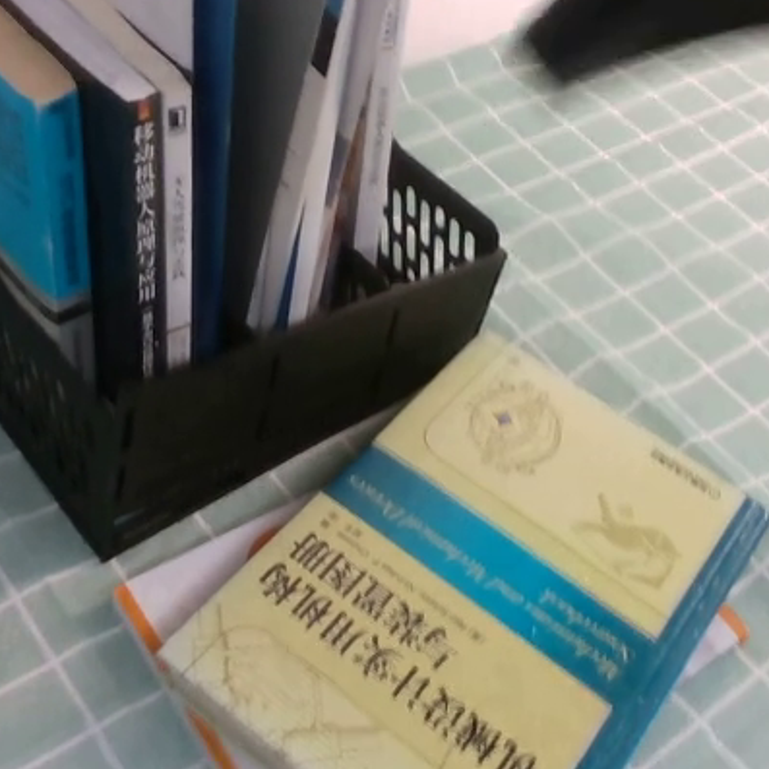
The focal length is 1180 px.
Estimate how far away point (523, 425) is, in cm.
64.1
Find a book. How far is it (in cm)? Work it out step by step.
Position in the image: (491, 601)
Edges: (308, 503), (650, 720)
Span in pixels = √((650 - 308)² + (720 - 503)²) = 405 px
True span ≈ 19.1 cm
Distance from the camera = focal length · true span / span in pixels = 1180 · 19.1 / 405 = 55.6 cm
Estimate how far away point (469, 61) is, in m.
0.938
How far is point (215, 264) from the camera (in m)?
0.539
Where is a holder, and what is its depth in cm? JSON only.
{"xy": [130, 461], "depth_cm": 53.4}
